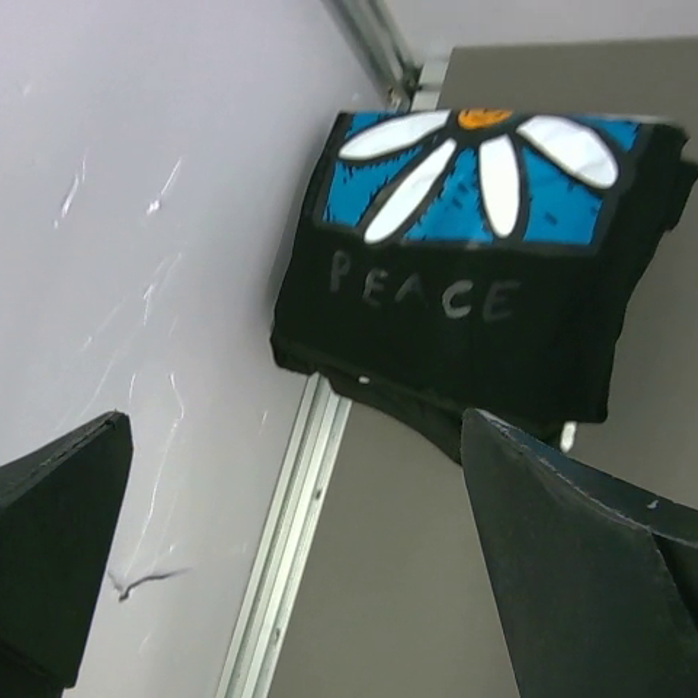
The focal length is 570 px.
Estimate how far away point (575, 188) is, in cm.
33.1
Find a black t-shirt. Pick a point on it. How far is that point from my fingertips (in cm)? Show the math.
Where the fingertips would meet: pixel (293, 423), depth ≈ 14.9 cm
Black t-shirt: pixel (474, 247), depth ≈ 36.4 cm
Forward = object depth - fingertip depth = 36.4 - 14.9 = 21.5 cm
Right of the fingertips ≈ 11.8 cm
Down from the fingertips ≈ -8.5 cm
Total distance = √(forward² + right² + down²) = √(21.5² + 11.8² + (-8.5)²) = 26.0 cm
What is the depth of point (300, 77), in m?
0.423
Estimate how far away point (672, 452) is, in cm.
35.3
